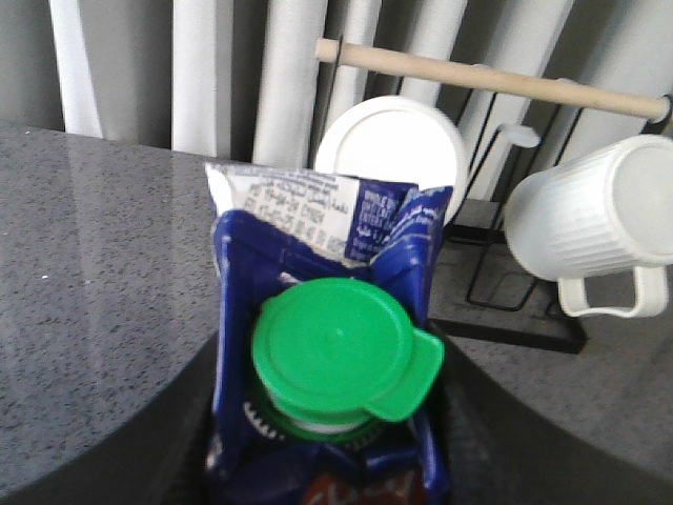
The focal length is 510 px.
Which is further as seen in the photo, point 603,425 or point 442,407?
point 603,425

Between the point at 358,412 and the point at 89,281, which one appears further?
the point at 89,281

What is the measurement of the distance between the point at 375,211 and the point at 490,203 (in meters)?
0.456

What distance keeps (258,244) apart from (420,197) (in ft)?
0.110

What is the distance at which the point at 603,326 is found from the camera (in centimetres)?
42.5

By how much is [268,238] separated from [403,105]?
0.691ft

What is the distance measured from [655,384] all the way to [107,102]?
52.7cm

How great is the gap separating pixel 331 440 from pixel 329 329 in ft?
0.061

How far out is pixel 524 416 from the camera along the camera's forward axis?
7.8cm

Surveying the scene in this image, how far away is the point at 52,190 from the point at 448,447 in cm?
45.1

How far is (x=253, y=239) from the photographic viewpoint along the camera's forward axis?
0.095 m

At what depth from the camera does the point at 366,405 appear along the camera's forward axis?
8.1 centimetres

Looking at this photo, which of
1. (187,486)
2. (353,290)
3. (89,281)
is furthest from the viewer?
(89,281)

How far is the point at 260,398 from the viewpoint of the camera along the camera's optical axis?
8.9 centimetres

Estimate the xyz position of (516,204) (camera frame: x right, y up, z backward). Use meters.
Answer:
(0.126, 0.017, -0.362)

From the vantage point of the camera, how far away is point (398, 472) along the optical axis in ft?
0.294

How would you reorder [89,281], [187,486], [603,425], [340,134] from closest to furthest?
[187,486]
[340,134]
[603,425]
[89,281]

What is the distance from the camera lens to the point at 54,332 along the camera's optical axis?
0.332 m

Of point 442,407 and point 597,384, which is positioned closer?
point 442,407

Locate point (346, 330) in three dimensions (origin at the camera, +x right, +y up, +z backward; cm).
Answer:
(0.2, -1.7, -8.8)

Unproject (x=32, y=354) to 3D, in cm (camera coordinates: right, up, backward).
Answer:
(-18.6, -7.6, -31.7)

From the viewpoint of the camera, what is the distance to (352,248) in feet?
0.344

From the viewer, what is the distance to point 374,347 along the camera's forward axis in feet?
0.282
